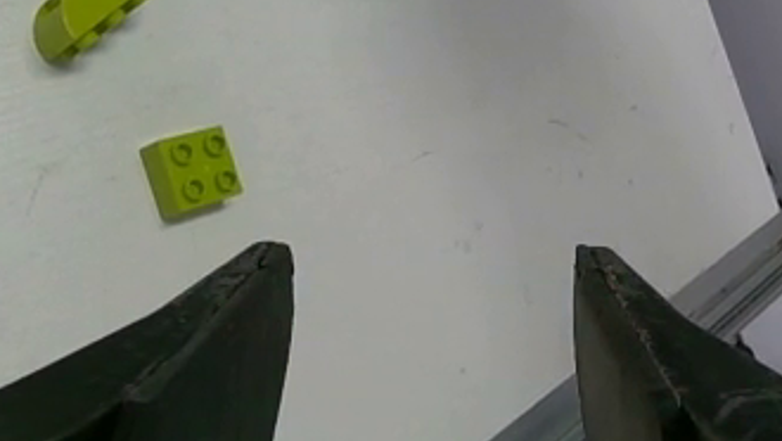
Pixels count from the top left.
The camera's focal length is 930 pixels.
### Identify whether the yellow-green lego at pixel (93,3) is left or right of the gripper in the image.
Left

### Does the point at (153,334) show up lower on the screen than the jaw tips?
Yes

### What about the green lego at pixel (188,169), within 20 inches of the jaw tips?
Yes

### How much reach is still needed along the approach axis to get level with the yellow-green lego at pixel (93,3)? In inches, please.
Roughly 7.8 inches

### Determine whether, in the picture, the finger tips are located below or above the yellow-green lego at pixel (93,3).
Below

